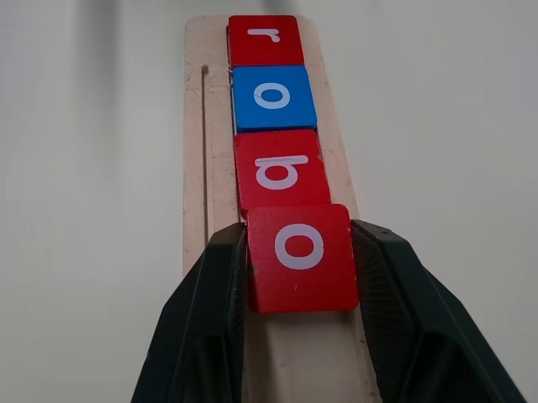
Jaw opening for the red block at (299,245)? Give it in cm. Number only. 2.7
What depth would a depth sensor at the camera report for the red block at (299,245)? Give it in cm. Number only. 8.9
